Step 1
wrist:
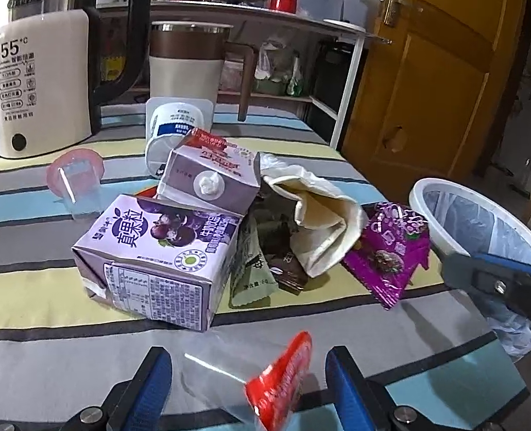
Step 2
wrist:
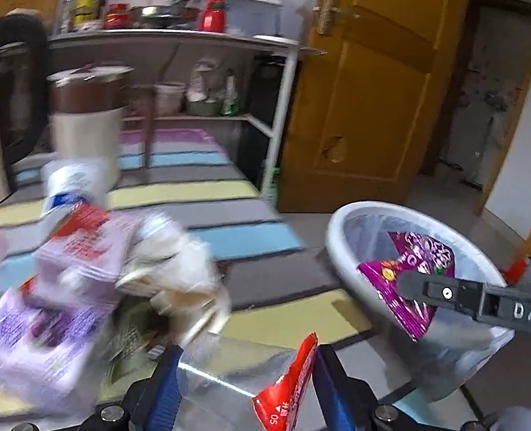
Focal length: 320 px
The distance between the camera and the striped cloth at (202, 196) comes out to 34.8 centimeters.
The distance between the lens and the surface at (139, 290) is 13.6 centimeters.
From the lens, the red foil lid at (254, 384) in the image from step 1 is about 8.5 centimeters away.
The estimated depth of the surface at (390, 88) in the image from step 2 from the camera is 128.1 centimeters.
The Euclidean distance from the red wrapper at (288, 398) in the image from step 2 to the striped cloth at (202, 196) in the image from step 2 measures 29.0 centimeters.
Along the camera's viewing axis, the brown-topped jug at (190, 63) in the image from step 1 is 29.4 centimeters out.
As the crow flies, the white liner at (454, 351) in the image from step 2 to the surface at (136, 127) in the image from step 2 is 123.4 centimeters.
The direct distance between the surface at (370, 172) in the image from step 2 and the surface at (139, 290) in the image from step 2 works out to 149.3 centimeters.
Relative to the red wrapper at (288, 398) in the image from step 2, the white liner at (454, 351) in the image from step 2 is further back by 14.9 centimeters.
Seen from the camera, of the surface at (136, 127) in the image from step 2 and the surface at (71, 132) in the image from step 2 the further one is the surface at (136, 127) in the image from step 2.
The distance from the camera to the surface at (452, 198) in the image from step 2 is 243.9 centimeters.
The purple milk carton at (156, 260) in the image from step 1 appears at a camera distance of 13.1 centimeters.
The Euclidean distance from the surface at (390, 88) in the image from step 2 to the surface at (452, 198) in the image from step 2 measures 162.4 centimeters.
